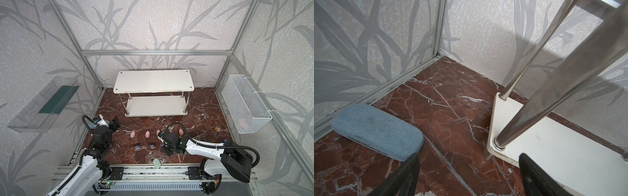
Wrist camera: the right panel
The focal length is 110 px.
Q1. Would a 40 mm advance of the TCP along its approach vector fall short of the grey-blue case at (376,130)?
A. Yes
B. No
A1. A.

Q2. Would you need to slide right to line up with the grey-blue case at (376,130)?
A. No
B. Yes
A2. A.

